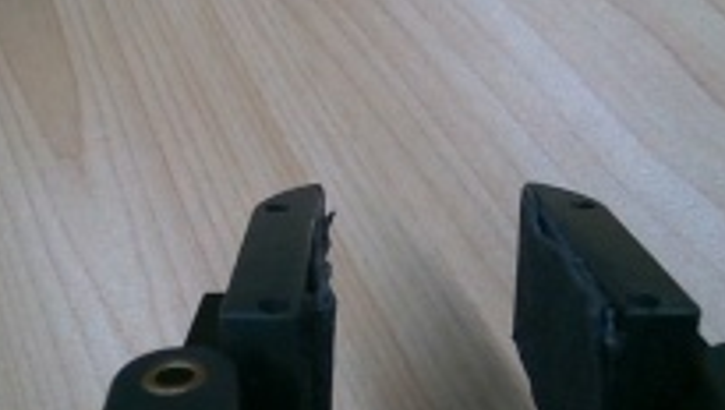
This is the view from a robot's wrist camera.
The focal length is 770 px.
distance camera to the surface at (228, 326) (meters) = 0.072
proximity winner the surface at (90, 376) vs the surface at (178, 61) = surface at (90, 376)
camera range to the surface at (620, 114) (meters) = 0.137
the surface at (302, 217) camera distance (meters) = 0.092
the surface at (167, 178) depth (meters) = 0.146
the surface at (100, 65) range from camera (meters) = 0.162
